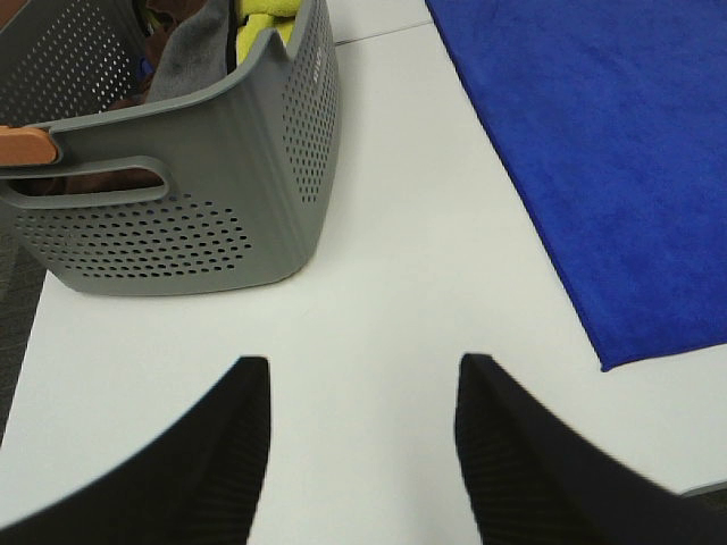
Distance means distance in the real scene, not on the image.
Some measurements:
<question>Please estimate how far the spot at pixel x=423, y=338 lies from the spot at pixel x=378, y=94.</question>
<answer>317 mm</answer>
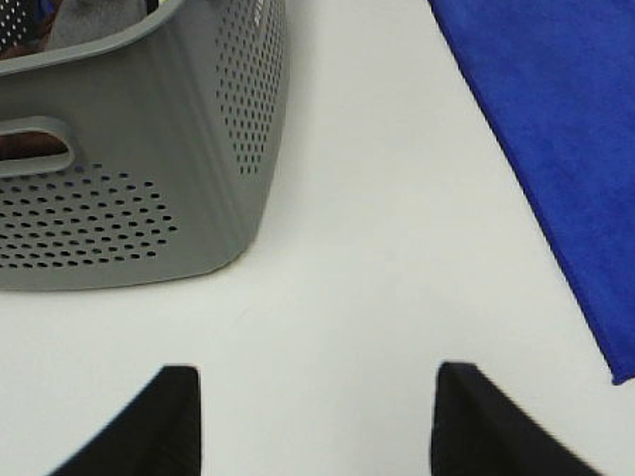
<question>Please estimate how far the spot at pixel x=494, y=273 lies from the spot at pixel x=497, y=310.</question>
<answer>27 mm</answer>
